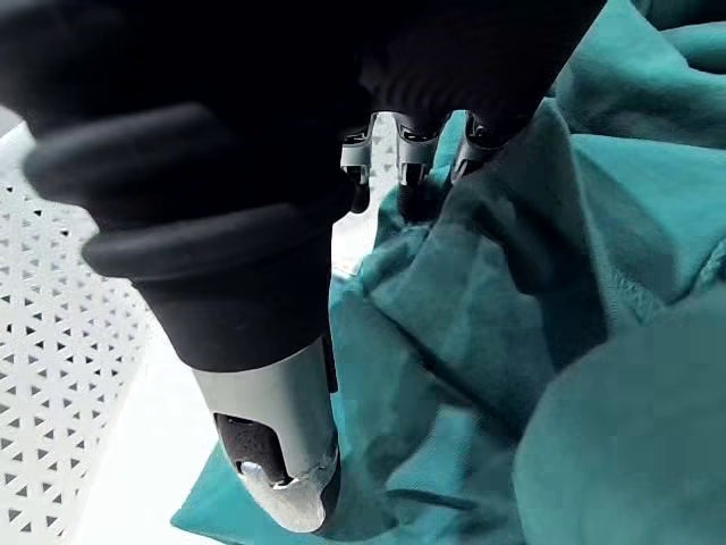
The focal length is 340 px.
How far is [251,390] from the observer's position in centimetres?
6.4

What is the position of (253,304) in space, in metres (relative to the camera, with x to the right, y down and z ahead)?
(-0.018, 0.003, 0.060)

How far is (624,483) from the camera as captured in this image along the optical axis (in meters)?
0.079

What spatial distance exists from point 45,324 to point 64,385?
3.6 cm

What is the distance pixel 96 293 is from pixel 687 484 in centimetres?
27.9

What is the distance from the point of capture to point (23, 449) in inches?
6.54

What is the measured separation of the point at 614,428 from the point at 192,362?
99 millimetres

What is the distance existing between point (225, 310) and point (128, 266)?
0.052 ft

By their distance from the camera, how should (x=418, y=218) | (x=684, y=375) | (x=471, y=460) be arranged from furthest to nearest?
(x=418, y=218), (x=471, y=460), (x=684, y=375)

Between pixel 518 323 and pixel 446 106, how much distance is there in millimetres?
77

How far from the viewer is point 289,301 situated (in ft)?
0.202

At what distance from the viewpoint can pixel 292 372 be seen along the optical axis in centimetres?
6.4

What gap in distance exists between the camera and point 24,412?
171 mm

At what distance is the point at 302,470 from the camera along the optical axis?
73mm

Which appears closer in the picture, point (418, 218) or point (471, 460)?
point (471, 460)

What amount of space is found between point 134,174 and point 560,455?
0.364ft

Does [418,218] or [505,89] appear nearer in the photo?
[505,89]

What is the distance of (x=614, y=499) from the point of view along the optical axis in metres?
0.079

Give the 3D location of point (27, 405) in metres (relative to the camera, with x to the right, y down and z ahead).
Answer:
(-0.167, 0.062, 0.173)

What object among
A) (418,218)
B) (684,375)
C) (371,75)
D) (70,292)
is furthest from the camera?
(70,292)

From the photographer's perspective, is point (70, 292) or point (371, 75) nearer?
point (371, 75)

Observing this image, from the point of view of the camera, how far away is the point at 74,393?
19.5 centimetres

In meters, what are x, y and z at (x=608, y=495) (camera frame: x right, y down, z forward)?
(0.060, 0.049, 0.080)
